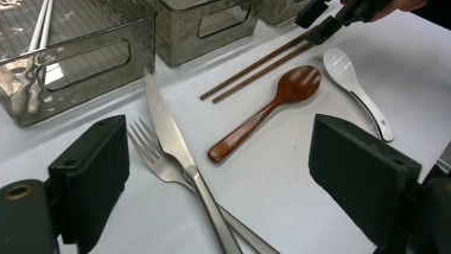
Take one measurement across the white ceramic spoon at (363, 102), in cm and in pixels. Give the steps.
Actual size ~ 13.2 cm
Endpoints: (328, 50), (388, 140)
Apparent size = sqrt((388 - 328)**2 + (140 - 50)**2) = 108 px
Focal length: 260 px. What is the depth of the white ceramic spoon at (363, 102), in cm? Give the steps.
Depth = focal length * actual size / apparent size = 260 * 13.2 / 108 = 31.8 cm
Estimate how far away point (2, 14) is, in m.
0.334
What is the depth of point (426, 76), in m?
0.367
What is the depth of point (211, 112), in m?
0.277
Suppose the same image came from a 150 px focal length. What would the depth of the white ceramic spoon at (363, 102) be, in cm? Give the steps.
Depth = focal length * actual size / apparent size = 150 * 13.2 / 108 = 18.3 cm
